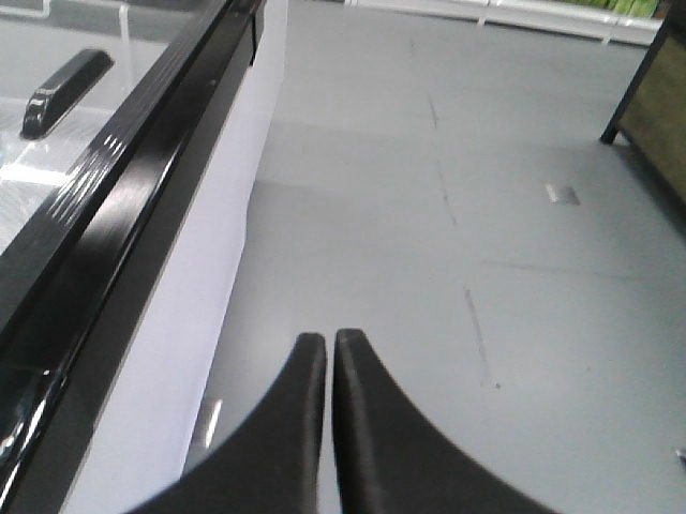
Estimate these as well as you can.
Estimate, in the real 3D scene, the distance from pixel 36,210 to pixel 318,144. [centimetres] approx. 178.7 centimetres
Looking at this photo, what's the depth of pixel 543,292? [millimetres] approx. 1597 millimetres
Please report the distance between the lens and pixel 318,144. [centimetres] approx. 211.1 centimetres
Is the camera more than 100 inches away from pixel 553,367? no
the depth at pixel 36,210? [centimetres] approx. 36.4 centimetres
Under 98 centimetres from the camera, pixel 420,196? no
